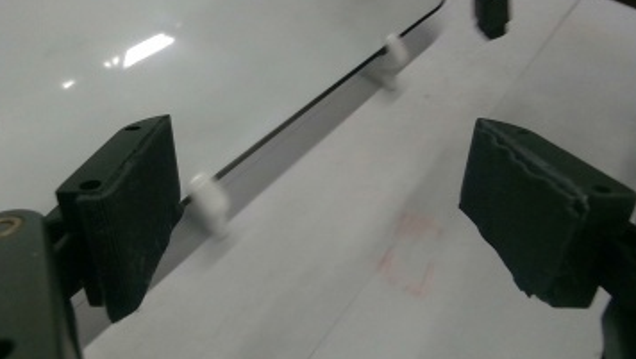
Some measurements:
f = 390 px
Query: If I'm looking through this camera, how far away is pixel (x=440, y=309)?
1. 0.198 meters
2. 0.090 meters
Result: 1.
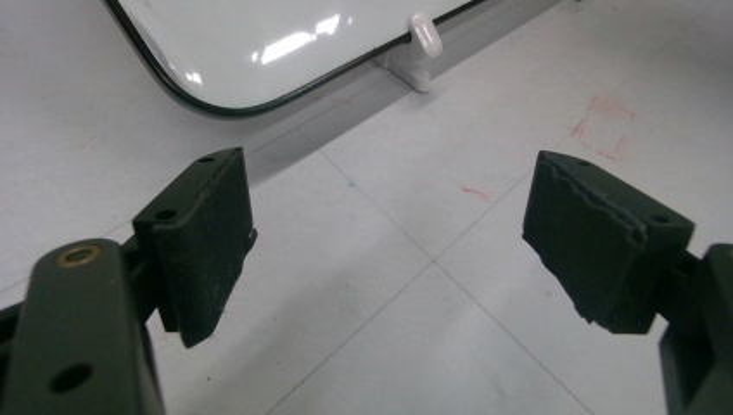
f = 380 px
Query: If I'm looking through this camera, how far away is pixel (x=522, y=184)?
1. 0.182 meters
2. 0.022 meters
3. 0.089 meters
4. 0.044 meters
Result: 1.
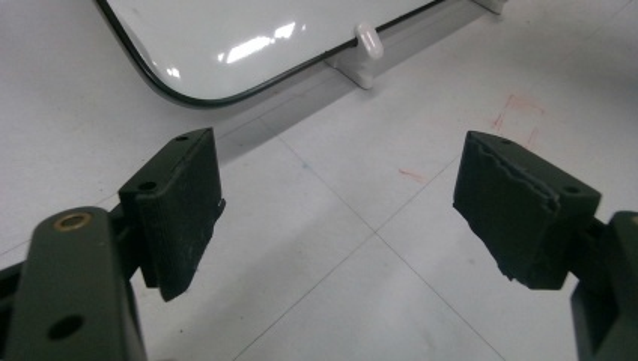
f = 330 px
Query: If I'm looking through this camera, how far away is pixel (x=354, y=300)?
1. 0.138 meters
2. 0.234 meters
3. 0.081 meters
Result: 1.
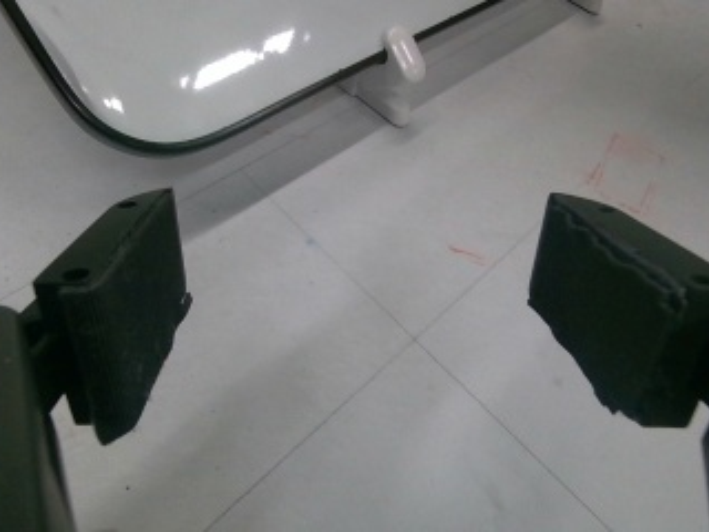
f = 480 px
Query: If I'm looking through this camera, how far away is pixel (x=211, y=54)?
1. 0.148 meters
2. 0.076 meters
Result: 1.
